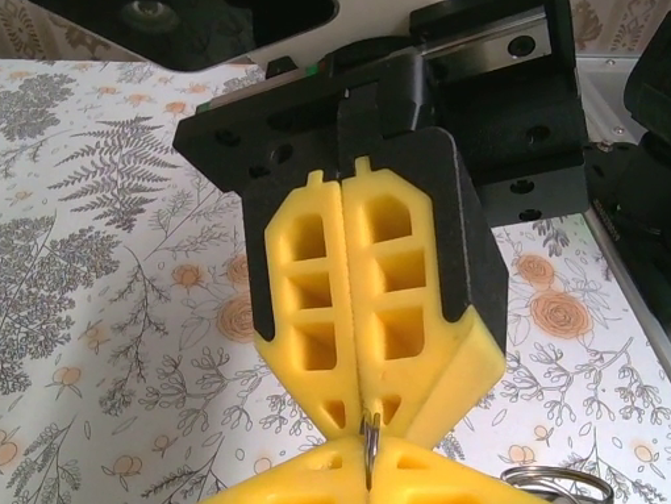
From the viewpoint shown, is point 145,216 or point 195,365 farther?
point 145,216

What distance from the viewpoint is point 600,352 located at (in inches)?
12.16

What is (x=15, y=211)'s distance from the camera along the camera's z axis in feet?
1.278

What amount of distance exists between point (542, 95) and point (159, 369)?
0.830ft

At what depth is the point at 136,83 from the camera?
20.90 inches

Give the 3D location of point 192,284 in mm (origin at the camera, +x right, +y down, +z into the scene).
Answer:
(-94, 22, 342)

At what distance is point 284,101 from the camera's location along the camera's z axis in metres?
0.127

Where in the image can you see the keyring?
[367, 438]

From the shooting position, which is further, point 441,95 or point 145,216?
point 145,216

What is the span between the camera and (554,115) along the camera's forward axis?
0.402ft

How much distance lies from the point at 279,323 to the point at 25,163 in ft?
1.338

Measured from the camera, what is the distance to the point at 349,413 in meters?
0.103

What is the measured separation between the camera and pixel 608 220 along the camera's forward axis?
15.31 inches

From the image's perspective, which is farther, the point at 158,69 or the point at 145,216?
the point at 158,69

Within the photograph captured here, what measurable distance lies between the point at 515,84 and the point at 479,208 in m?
0.035

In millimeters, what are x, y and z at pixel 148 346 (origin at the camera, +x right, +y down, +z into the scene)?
(-111, 56, 306)

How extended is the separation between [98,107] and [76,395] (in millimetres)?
315

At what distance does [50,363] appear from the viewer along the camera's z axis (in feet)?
0.975
